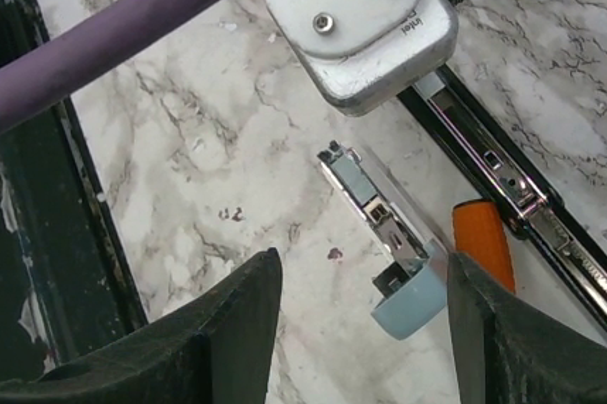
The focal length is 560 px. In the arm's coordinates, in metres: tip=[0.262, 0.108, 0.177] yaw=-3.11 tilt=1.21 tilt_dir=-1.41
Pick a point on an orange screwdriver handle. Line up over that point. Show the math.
Orange screwdriver handle: at (480, 236)
Spot straight below the gripper: (419, 294)
Offset right in the picture ≈ 0.008 m
Offset up in the picture ≈ 0.039 m
Picture right, in the arm's axes = (cos(yaw), sin(yaw)) = (cos(-3.11), sin(-3.11)) = (-1.000, -0.032)
Picture up, in the arm's axes = (-sin(yaw), cos(yaw)) = (0.032, -1.000)
Move = offset right * picture right + offset up * picture up = 0.008 * (-1.000, -0.032) + 0.039 * (0.032, -1.000) = (-0.007, -0.039) m
Target = tip + move = (0.262, 0.108) + (-0.007, -0.039) = (0.255, 0.069) m
Length of the move = sqrt((-0.007)^2 + (-0.039)^2) = 0.040 m
Lined up before moving (within 0.02 m)? 0.040 >= 0.02, so no
